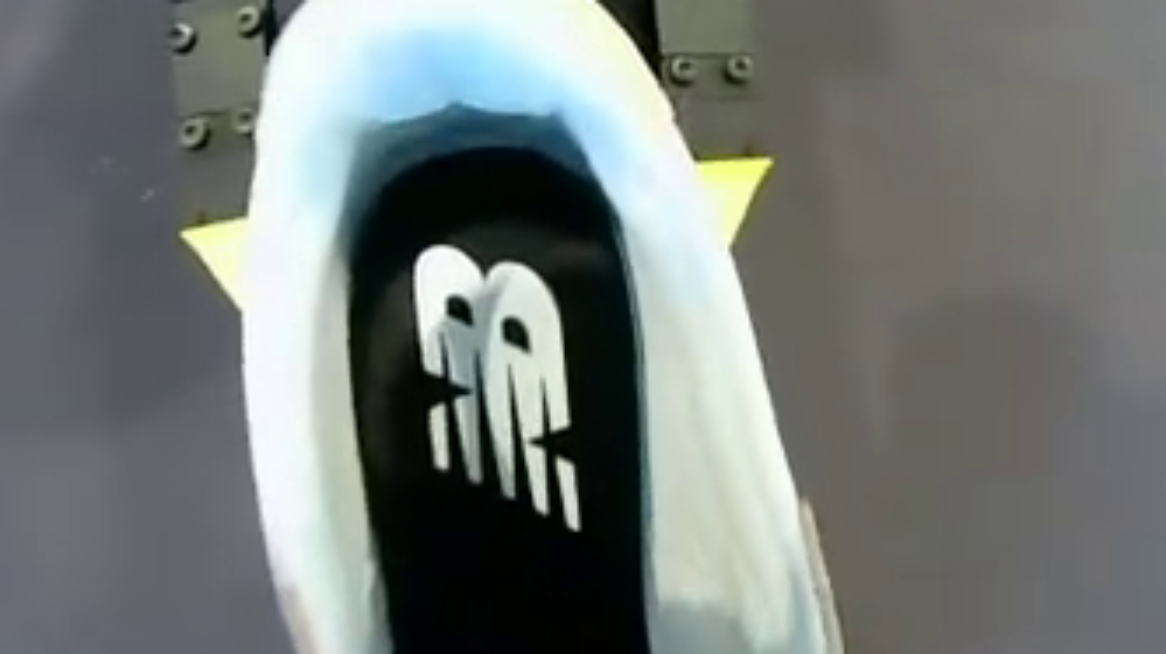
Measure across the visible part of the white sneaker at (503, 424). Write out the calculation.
Physical size ≈ 7.6 cm
Endpoints: (258, 486), (758, 361)
Apparent size = √((758 - 258)² + (486 - 361)²) = 515 px
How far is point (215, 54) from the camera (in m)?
0.112
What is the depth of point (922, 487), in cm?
19.8
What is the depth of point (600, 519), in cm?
15.2
